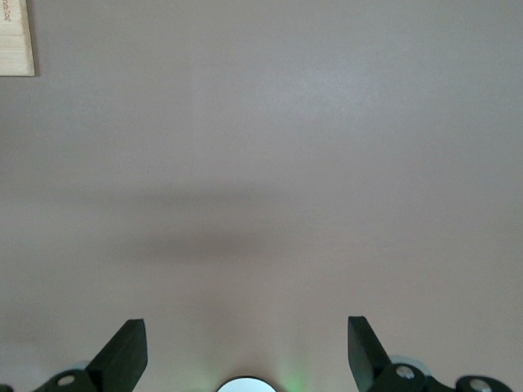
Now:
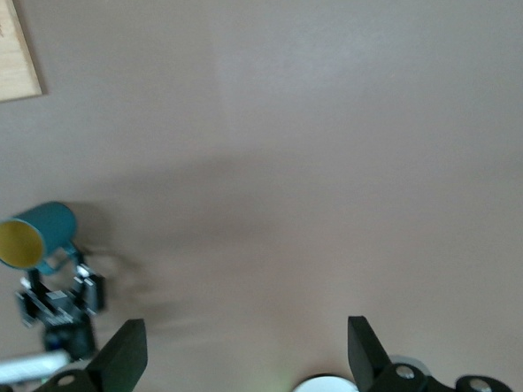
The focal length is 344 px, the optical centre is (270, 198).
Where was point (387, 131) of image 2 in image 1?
[333, 158]
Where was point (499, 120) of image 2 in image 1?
[432, 164]
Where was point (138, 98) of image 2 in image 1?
[119, 93]
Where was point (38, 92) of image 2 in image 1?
[31, 73]
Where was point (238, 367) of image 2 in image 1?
[170, 358]
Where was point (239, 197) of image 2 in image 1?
[194, 196]
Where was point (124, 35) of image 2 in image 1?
[116, 38]
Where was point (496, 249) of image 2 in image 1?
[422, 281]
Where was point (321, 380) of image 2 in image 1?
[244, 381]
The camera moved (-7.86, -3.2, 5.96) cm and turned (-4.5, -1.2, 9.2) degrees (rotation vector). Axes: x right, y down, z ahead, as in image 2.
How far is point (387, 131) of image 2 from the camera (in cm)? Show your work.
Match in image 1: (333, 158)
Lens distortion: small
Without the rotation = (333, 158) rotated by (4.5, 1.2, -9.2) degrees = (332, 120)
Parallax in x = 332 - 387 = -55 px
Pixels from centre = 332 - 270 = 62 px
Depth = (focal length * move right - pixels from centre * move ahead) / parallax = (344 * (-7.86) - 62 * 5.96) / (-55) = (-2703.84 - 369.52) / (-55) = -3073.36 / (-55) = 55.9 cm
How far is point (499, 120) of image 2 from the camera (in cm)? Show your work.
Match in image 1: (432, 164)
Lens distortion: small
Without the rotation = (432, 164) rotated by (4.5, 1.2, -9.2) degrees = (433, 109)
Parallax in x = 433 - 499 = -66 px
Pixels from centre = 433 - 270 = 163 px
Depth = (focal length * move right - pixels from centre * move ahead) / parallax = (344 * (-7.86) - 163 * 5.96) / (-66) = (-2703.84 - 971.48) / (-66) = -3675.32 / (-66) = 55.7 cm
